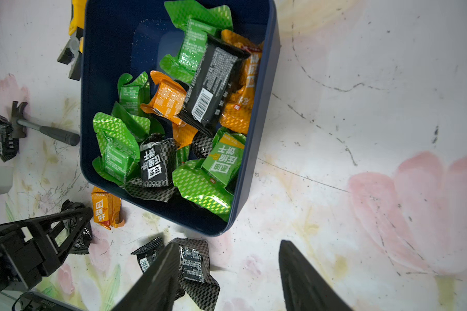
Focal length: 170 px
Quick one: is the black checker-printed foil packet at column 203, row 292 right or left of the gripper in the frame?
Left

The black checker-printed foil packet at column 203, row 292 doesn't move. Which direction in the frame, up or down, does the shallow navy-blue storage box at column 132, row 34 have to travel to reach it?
Down

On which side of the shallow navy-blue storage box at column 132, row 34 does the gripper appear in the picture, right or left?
Right

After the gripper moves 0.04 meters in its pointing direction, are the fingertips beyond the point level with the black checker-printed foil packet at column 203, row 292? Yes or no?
No

